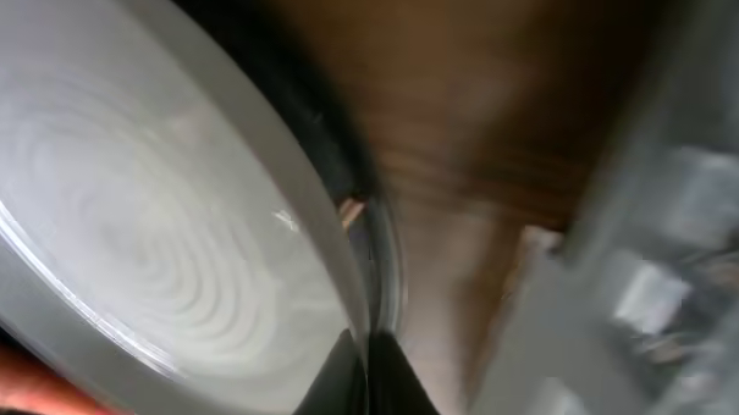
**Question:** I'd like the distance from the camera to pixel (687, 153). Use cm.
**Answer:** ~12.7 centimetres

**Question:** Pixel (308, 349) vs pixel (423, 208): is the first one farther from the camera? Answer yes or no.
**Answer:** no

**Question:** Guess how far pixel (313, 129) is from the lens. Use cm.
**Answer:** ~17.2 centimetres

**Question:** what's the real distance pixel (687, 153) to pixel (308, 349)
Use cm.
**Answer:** ~13.7 centimetres

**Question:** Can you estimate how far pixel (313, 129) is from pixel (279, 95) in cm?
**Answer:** ~2.0 centimetres

